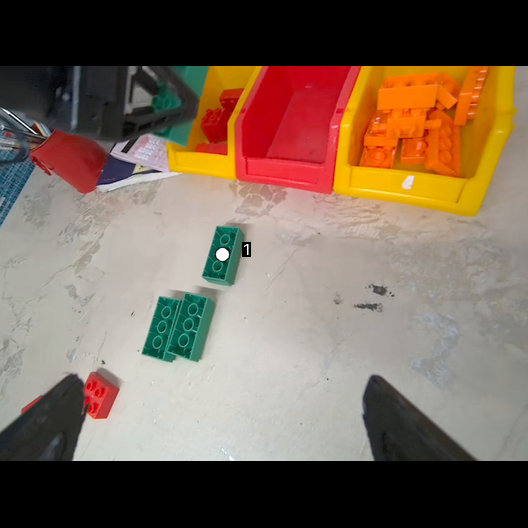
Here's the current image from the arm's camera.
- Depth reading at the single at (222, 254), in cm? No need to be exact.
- In this image, the depth of the single at (222, 254) is roughly 34 cm.
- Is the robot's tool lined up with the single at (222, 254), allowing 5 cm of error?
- No.
